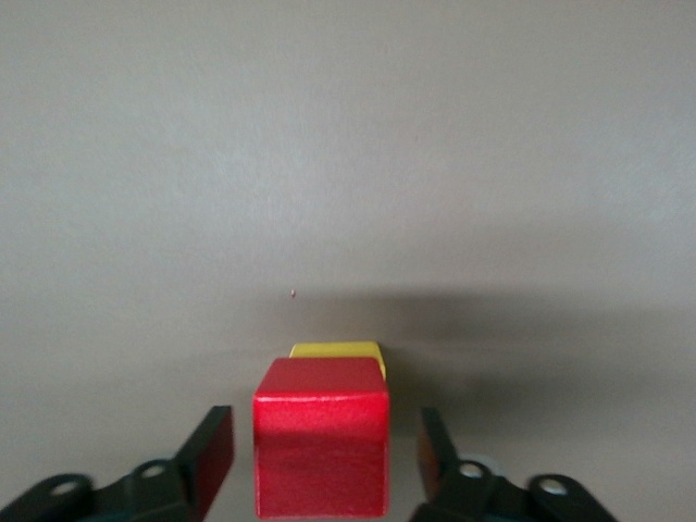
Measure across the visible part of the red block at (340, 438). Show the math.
Physical size ≈ 4.7 cm
Edges: (255, 438), (387, 438)
Size in pixels = 387 − 255 = 132 px
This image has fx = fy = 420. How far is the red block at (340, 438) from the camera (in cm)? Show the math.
Distance from the camera = focal length × physical size ÷ size in pixels = 420 × 4.7 ÷ 132 = 15.0 cm
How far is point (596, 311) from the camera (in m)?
0.248
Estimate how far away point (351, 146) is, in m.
0.235
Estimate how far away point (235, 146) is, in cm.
23.4
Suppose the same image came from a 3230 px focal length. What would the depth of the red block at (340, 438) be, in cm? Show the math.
Distance from the camera = focal length × physical size ÷ size in pixels = 3230 × 4.7 ÷ 132 = 115.0 cm
